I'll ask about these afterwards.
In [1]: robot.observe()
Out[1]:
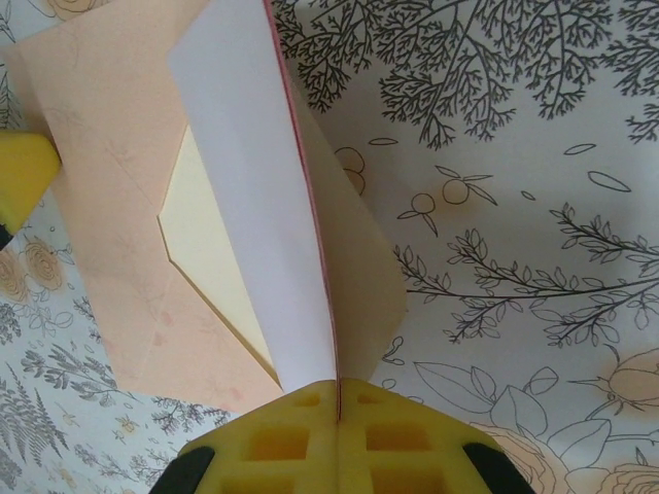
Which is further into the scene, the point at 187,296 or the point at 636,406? point at 187,296
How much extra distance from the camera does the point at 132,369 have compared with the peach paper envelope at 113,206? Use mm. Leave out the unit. 37
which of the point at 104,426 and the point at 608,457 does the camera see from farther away point at 104,426
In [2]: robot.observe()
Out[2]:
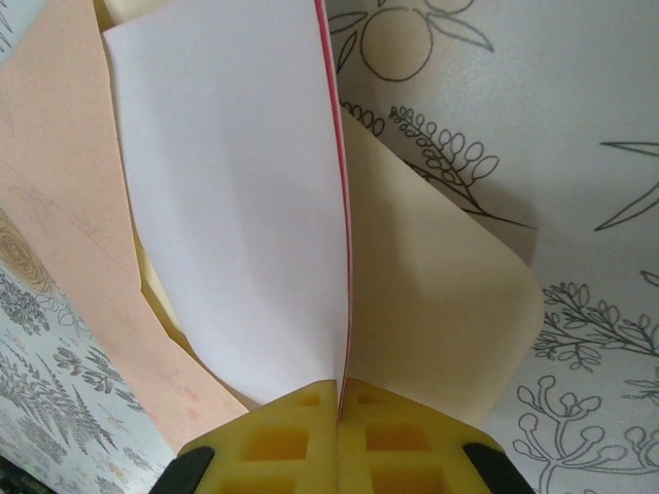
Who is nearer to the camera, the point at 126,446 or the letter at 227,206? letter at 227,206
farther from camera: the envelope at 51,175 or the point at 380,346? envelope at 51,175
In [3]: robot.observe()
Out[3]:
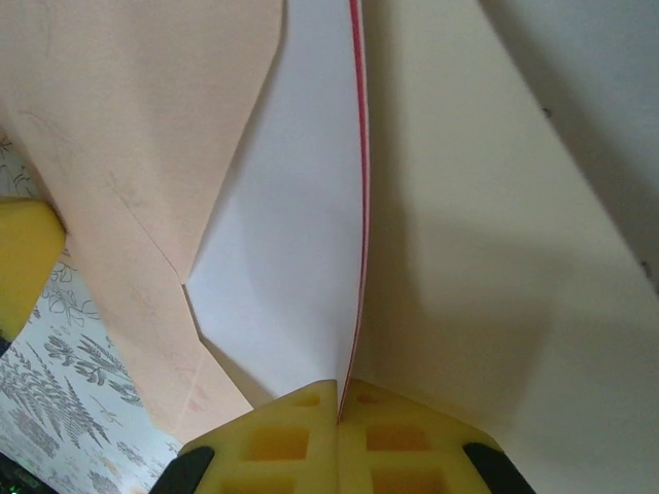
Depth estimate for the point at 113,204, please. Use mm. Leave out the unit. 109
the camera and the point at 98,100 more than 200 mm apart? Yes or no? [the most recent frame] no
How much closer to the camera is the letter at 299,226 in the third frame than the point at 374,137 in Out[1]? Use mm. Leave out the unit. 27
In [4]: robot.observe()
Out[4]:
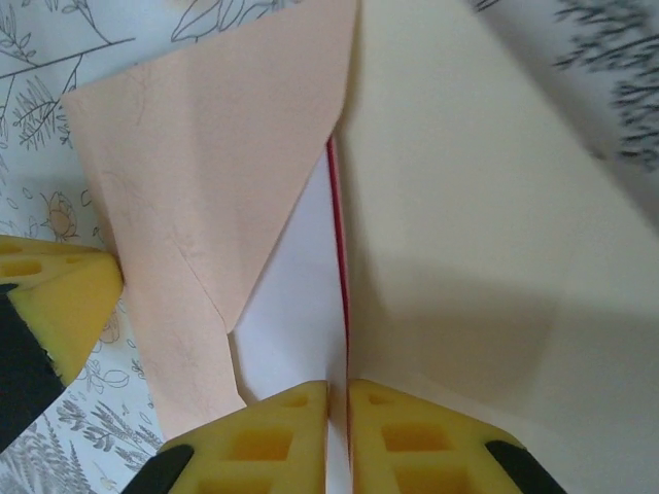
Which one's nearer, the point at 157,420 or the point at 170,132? point at 170,132
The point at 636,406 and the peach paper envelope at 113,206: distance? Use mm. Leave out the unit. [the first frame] 185
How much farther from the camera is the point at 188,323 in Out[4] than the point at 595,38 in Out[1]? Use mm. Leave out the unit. 47
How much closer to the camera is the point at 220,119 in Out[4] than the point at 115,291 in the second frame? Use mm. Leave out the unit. 40
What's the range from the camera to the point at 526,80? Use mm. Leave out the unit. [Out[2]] 56
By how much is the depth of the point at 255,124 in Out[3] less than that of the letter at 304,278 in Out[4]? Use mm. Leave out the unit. 26
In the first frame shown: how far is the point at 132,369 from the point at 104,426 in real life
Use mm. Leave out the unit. 68
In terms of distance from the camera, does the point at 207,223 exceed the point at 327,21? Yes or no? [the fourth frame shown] yes
